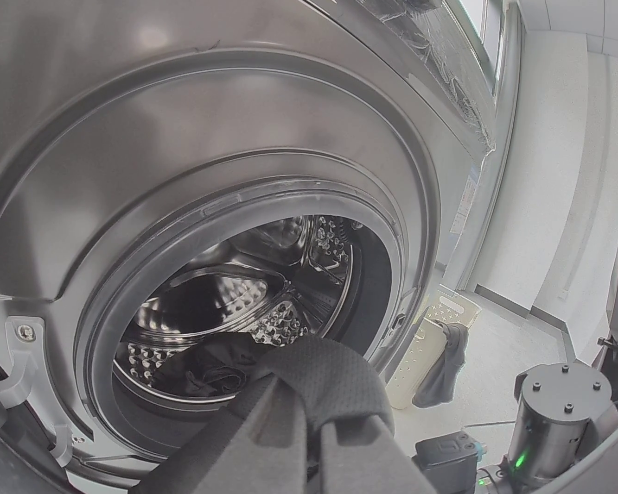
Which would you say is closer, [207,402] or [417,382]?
[207,402]

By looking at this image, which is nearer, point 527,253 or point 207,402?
point 207,402

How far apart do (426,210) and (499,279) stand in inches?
86.87

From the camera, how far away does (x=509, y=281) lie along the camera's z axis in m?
1.728

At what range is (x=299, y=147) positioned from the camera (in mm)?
139

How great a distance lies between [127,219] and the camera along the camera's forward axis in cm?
9.7

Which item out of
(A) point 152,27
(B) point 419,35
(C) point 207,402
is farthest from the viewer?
(C) point 207,402

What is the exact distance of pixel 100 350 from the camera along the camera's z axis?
0.105m

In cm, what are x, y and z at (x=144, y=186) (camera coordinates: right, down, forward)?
(-7.7, -2.7, 9.8)

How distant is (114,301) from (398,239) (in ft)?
0.771

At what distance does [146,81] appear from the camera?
7.5 cm

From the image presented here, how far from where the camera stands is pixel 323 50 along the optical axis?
109 mm

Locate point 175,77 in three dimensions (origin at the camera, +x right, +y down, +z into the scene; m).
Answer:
(-0.058, -0.073, 0.081)

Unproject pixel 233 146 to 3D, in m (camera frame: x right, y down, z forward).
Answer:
(-0.039, -0.052, 0.116)

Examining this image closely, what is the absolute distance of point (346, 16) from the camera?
10.3 cm

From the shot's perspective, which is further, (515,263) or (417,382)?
(515,263)

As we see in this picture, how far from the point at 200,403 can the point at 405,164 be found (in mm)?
371

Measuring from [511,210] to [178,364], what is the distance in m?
2.406

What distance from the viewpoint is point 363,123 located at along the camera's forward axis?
0.157m

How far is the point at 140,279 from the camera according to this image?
108mm

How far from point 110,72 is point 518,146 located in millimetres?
2512

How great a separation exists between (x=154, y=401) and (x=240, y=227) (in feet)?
0.793

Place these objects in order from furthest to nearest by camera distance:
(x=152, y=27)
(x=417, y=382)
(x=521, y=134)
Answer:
(x=521, y=134) → (x=417, y=382) → (x=152, y=27)
